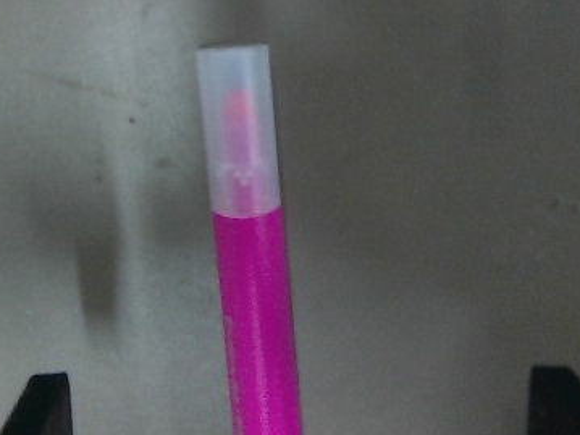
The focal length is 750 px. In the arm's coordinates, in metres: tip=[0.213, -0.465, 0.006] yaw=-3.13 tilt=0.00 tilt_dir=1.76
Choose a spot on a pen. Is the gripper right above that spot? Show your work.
Pen: pixel (259, 325)
Where the gripper would land: (291, 360)
Gap right in the picture ≈ -0.007 m
Gap up in the picture ≈ 0.009 m
Picture right, in the arm's axes = (cos(yaw), sin(yaw)) = (cos(-3.13), sin(-3.13)) = (-1.000, -0.012)
Picture up, in the arm's axes = (-sin(yaw), cos(yaw)) = (0.012, -1.000)
Move = gap right × picture right + gap up × picture up = -0.007 × (-1.000, -0.012) + 0.009 × (0.012, -1.000) = (0.007, -0.009) m
Target = tip + move = (0.213, -0.465) + (0.007, -0.009) = (0.220, -0.474) m
Distance to move = √(0.007² + (-0.009)²) = 0.011 m
Lined up (within 0.02 m)? 0.011 < 0.02, so yes
